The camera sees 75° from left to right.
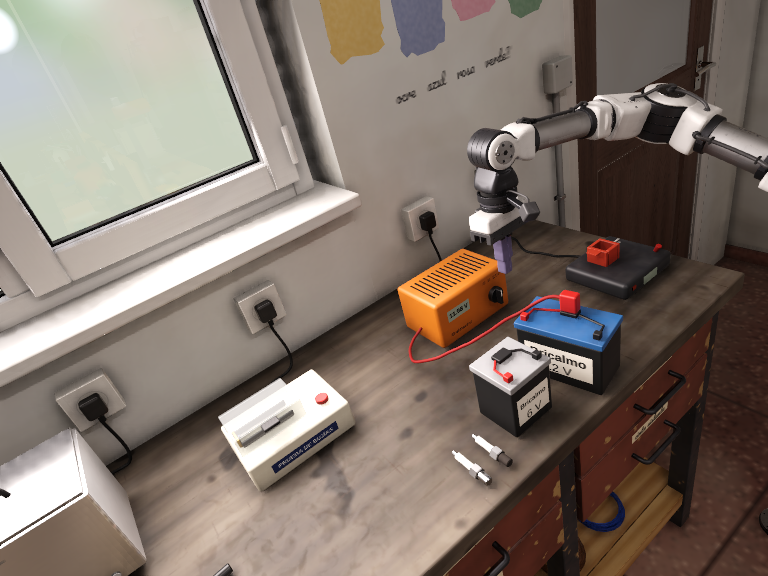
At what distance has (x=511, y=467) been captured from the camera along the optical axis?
2.492 feet

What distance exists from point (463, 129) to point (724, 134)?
56.8cm

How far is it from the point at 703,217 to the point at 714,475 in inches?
46.29

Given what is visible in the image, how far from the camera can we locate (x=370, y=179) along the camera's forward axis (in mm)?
1129

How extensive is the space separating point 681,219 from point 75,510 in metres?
2.316

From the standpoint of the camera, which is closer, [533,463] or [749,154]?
[533,463]

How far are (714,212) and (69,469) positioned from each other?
2.576 m

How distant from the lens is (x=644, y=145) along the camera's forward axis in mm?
1802

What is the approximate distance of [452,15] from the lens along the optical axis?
1.120 meters

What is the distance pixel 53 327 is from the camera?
850 millimetres

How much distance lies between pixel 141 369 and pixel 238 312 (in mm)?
211

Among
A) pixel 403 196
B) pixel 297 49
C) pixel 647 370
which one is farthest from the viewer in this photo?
pixel 403 196

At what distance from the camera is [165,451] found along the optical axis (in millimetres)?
967

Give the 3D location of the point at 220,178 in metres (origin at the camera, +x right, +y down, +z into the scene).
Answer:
(-0.339, -0.227, 1.027)

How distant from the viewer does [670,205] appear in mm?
2043

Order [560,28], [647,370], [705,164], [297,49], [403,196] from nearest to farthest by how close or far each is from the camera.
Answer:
[647,370], [297,49], [403,196], [560,28], [705,164]

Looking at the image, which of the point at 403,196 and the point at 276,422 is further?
the point at 403,196

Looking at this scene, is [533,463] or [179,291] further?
[179,291]

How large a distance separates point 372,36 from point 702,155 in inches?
65.81

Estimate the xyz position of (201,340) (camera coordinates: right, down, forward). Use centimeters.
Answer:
(-37.3, 10.7, 101.2)

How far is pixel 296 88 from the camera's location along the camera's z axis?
41.61 inches

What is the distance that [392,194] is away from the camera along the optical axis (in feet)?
3.865

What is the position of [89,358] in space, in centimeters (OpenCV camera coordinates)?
(-53.3, 12.8, 89.8)
